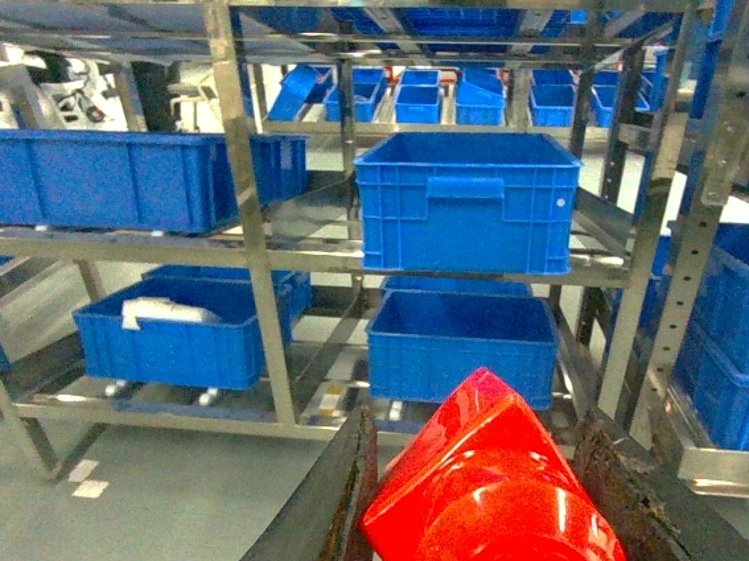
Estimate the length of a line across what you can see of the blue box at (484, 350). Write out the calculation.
Real span ≈ 40.5 cm
Edges: (369, 344), (555, 354)
Span in pixels = √((555 − 369)² + (354 − 344)²) = 186 px
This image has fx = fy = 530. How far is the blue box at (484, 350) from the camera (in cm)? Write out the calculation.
Depth = focal length × real span / span in pixels = 530 × 40.5 / 186 = 115.4 cm
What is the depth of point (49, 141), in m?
0.947
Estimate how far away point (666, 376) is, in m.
1.022
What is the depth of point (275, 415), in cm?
118.5
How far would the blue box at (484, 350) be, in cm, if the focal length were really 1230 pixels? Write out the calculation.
Depth = focal length × real span / span in pixels = 1230 × 40.5 / 186 = 267.8 cm
